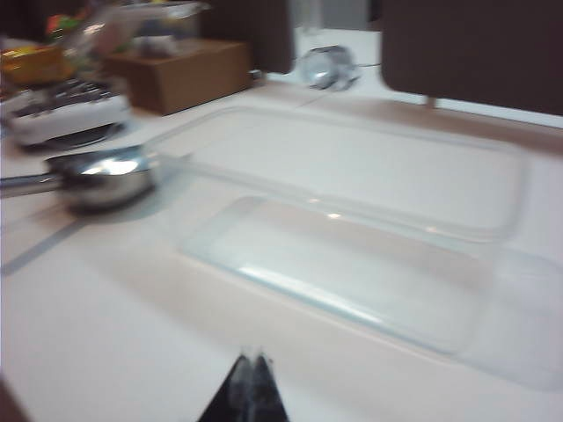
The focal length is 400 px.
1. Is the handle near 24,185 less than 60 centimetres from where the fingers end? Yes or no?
yes
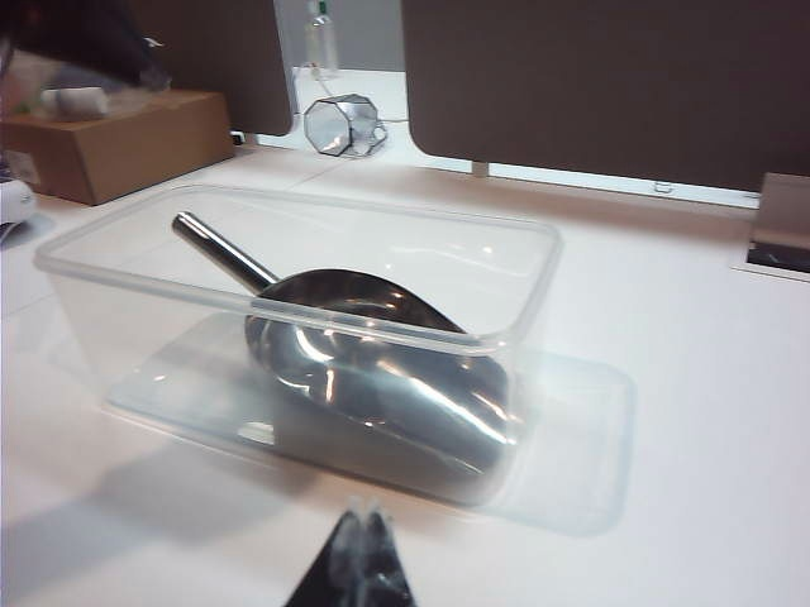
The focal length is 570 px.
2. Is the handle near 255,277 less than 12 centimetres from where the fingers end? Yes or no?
no
